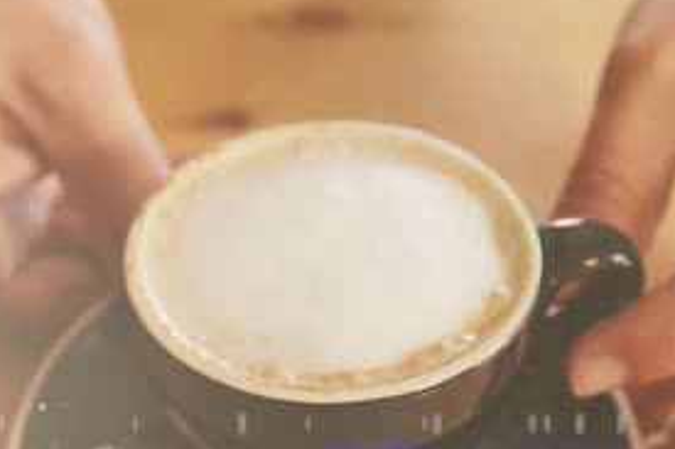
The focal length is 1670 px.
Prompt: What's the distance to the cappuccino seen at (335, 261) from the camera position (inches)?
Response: about 14.9 inches

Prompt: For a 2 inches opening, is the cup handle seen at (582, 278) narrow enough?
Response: yep

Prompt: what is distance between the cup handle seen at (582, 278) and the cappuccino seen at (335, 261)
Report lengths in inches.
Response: about 2.3 inches

